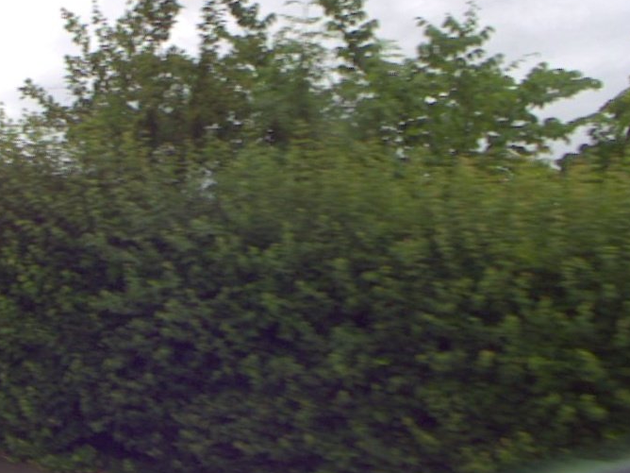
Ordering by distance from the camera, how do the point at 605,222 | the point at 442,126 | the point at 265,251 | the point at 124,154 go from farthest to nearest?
the point at 442,126 > the point at 124,154 > the point at 265,251 > the point at 605,222

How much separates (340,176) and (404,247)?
80 centimetres

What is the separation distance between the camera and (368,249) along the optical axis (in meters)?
6.84

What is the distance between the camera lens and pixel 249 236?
22.7ft

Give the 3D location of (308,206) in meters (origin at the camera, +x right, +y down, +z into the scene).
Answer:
(-0.07, -0.22, 7.54)

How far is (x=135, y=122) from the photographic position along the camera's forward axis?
8.80 meters

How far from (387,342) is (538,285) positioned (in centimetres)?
100

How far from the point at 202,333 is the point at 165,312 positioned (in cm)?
38

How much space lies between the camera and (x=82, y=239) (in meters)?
7.40

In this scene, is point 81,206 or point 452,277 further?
point 81,206

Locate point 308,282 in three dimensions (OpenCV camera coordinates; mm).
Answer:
(-59, 318, 6752)

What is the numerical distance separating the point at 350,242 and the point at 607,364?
71.5 inches

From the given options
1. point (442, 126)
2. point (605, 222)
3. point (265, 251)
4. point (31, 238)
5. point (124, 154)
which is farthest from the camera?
point (442, 126)

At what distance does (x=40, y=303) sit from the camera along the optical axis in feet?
24.1

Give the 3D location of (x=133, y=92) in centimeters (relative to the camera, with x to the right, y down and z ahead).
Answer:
(-179, -137, 915)

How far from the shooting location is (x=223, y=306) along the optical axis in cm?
687

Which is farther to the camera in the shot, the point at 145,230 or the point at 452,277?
the point at 145,230

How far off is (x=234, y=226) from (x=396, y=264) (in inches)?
48.6

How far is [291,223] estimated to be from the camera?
6.93 m

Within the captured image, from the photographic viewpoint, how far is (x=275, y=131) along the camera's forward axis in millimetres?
9750

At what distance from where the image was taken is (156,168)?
769cm

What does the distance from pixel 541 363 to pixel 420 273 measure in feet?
3.26

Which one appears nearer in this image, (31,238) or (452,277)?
(452,277)
